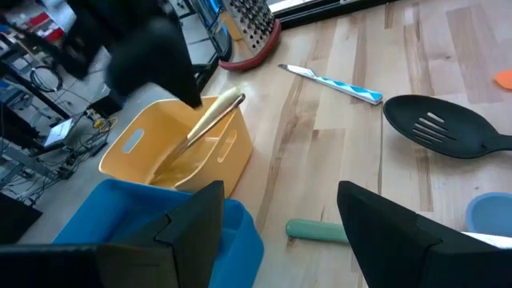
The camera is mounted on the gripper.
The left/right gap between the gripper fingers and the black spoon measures 0.181 meters to the right.
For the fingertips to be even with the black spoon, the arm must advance 0.166 meters.
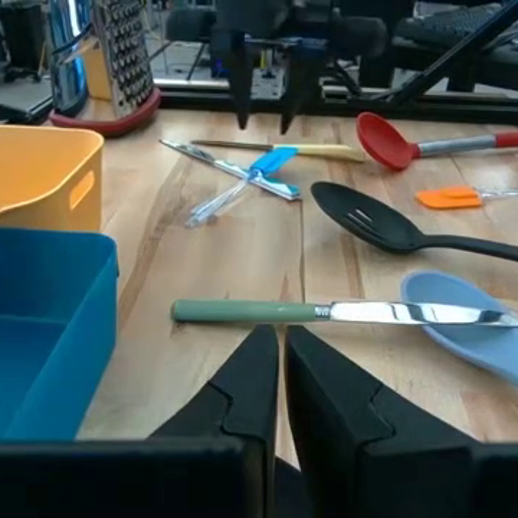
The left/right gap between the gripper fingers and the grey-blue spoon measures 0.143 meters to the right.
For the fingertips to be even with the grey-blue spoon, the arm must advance 0.151 meters.
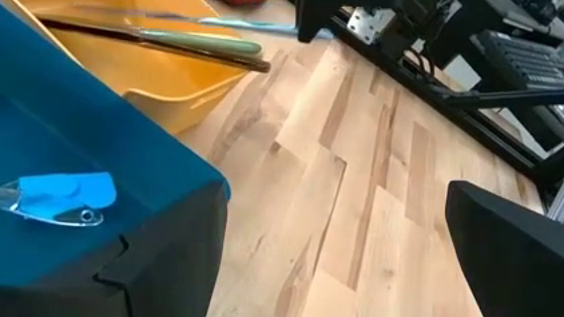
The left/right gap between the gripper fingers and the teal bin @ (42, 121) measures 0.205 meters to the left.
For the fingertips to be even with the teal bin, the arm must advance 0.208 meters.
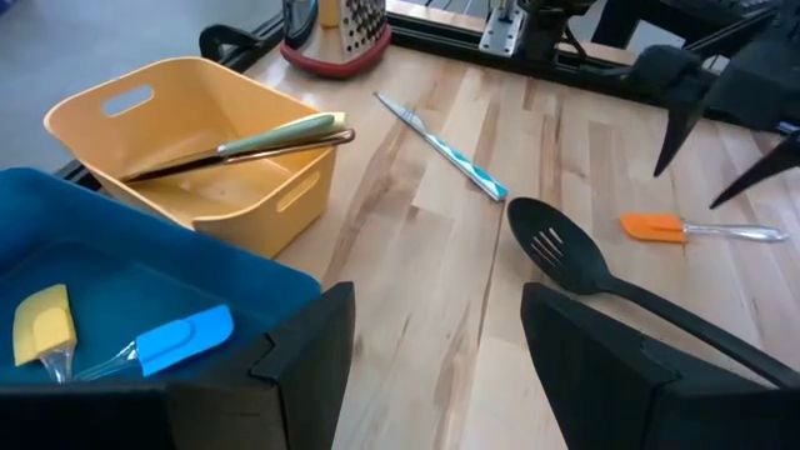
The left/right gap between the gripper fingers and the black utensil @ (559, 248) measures 0.126 meters to the right.
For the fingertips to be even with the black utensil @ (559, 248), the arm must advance 0.232 meters.
